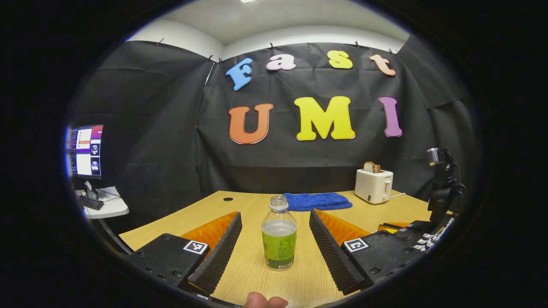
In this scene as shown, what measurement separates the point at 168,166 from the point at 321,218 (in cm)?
88.1

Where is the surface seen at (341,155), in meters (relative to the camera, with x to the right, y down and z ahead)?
(0.356, -0.005, 0.660)

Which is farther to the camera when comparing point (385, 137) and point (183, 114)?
point (183, 114)

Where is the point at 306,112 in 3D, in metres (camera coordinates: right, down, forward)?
(0.183, -0.275, 0.702)

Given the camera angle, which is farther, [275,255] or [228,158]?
[228,158]

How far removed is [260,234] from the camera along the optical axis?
0.342 meters

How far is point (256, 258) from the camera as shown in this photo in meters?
0.224

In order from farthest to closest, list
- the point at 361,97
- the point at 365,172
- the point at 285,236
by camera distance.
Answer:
the point at 361,97, the point at 365,172, the point at 285,236

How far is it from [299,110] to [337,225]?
2.355 feet

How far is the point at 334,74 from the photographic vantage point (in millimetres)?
677

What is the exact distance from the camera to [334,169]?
0.667 metres

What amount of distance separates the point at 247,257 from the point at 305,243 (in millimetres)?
151

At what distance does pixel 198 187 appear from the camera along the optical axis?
0.832 m

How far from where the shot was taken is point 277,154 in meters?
0.737

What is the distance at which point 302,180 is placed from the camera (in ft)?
2.308

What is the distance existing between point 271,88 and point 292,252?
928 millimetres

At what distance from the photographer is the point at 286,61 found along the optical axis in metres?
0.785
